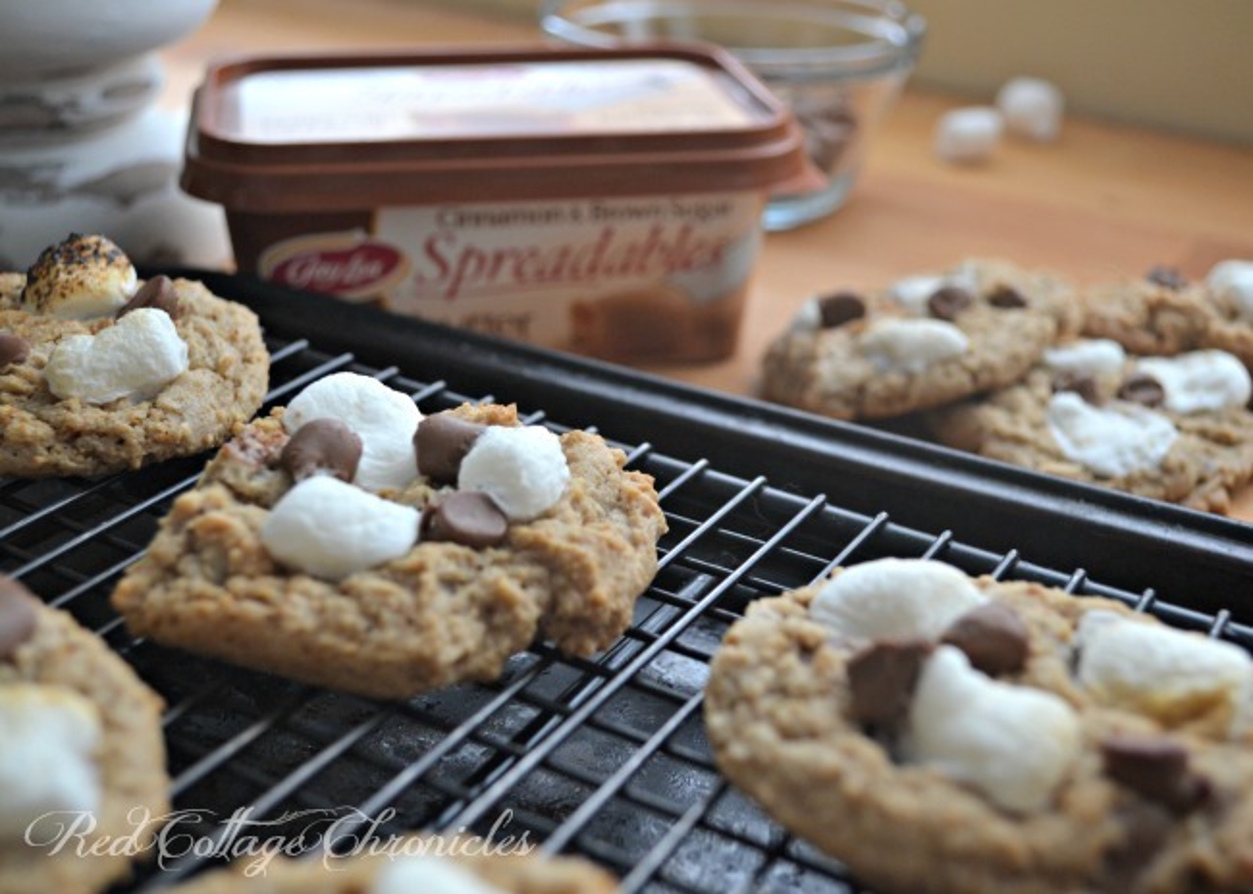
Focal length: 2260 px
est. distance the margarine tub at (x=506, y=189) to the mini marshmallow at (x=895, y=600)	0.138 m
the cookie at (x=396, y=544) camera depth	0.285 m
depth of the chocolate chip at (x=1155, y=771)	0.253 m
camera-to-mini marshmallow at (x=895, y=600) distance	0.280 m
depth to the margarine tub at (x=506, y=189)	0.389 m
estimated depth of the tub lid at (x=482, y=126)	0.397 m
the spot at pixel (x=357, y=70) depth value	0.430 m
